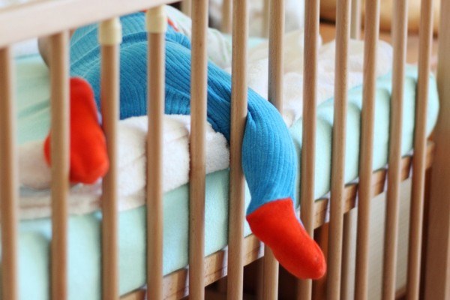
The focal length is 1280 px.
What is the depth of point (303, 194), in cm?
223.8
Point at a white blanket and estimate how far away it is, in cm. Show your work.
Pixel: (181, 130)
Edge pixels: (19, 205), (388, 46)
Apparent size = sqrt((388 - 19)^2 + (205 - 46)^2) = 402 px
True size: about 62.4 cm
Depth = focal length * true size / apparent size = 1280 * 62.4 / 402 = 198.7 cm
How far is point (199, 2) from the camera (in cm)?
194.5
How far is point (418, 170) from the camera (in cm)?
258.6
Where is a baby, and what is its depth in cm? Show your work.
Pixel: (256, 143)
Edge pixels: (43, 42), (324, 258)
Apparent size = sqrt((324 - 43)^2 + (258 - 42)^2) = 354 px
True size: about 56.9 cm
Depth = focal length * true size / apparent size = 1280 * 56.9 / 354 = 205.7 cm
